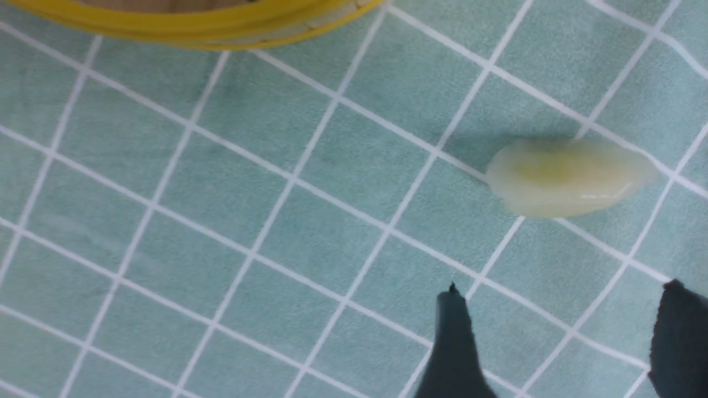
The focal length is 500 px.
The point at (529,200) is 1.6 cm above the table.
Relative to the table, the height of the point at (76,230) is 0.0 cm.
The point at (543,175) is 1.8 cm above the table.
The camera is 21.5 cm above the table.
